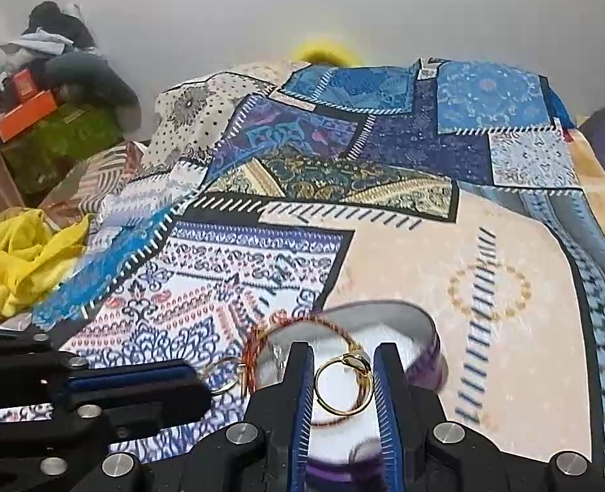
Which object lies further away from the lens, the spot at (34, 159) or the spot at (11, 372)? Return JSON.
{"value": "spot at (34, 159)"}
How far is the spot at (594, 257) from me, looking through this camera (inches)? Return JSON.
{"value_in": 11.5}
I'm trying to tell which is farther from the camera, the spot at (14, 295) or the spot at (136, 422). Return JSON.
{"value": "spot at (14, 295)"}
